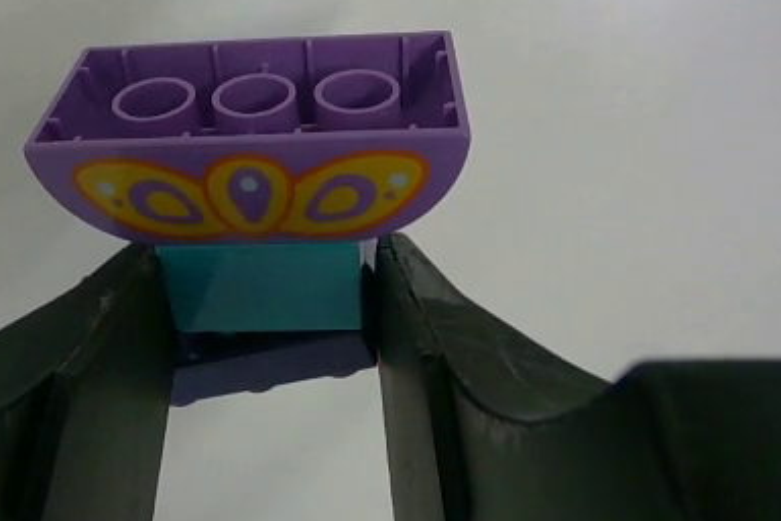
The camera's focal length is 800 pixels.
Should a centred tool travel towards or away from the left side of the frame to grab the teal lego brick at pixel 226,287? Towards
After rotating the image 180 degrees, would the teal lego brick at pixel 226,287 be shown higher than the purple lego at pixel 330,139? Yes
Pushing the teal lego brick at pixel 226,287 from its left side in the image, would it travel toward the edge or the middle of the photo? The middle
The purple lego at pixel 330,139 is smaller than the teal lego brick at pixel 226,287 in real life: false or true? False
